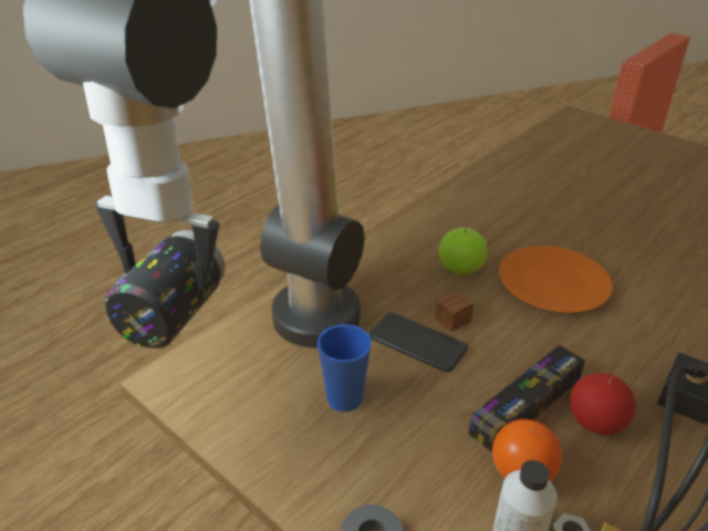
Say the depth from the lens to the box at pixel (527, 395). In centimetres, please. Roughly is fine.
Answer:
88 cm
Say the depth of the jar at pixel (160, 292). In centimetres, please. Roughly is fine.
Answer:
66 cm
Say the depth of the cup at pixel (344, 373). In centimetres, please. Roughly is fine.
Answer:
86 cm
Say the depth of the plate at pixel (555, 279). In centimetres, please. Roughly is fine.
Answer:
115 cm
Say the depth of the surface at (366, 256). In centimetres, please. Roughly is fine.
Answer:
122 cm
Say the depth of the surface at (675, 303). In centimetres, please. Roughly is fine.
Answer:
111 cm
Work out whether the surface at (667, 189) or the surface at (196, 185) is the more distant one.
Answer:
The surface at (196, 185)
